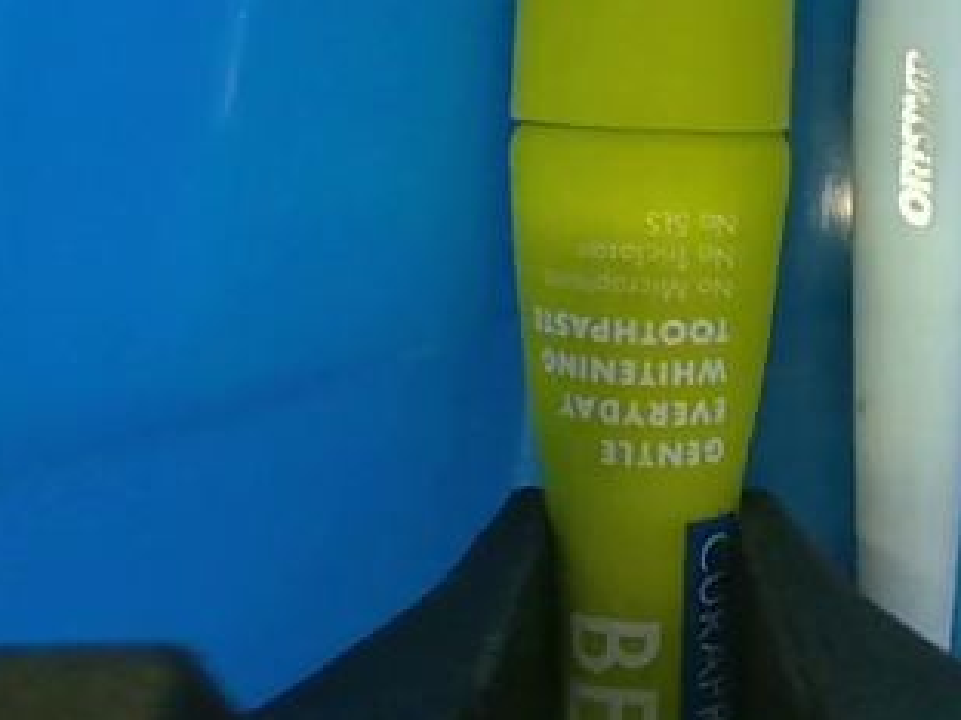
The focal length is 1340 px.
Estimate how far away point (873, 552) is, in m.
0.149
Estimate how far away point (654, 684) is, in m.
0.126
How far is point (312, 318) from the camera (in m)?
0.112
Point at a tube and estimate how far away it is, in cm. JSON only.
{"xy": [648, 158], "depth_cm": 12.4}
